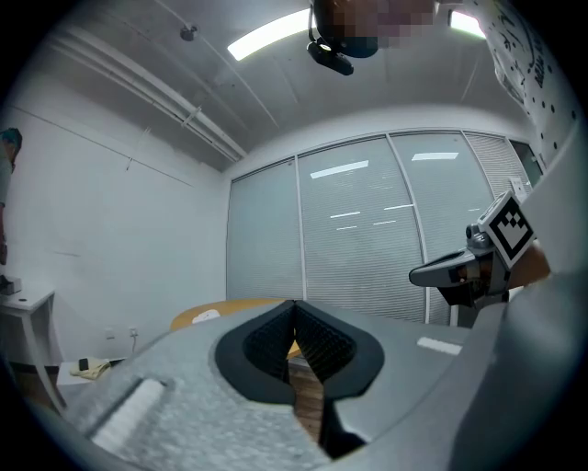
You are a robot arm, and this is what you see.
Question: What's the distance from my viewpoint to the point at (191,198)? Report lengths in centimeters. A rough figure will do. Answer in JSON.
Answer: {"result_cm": 163}

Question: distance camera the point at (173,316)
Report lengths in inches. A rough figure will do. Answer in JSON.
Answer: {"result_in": 45}

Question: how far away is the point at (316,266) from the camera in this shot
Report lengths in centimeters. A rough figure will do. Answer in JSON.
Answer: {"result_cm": 128}

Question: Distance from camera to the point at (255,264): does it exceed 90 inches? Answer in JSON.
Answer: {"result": false}

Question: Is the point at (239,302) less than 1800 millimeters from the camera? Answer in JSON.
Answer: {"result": true}

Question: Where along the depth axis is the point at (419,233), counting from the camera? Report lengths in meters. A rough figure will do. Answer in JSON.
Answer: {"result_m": 0.96}

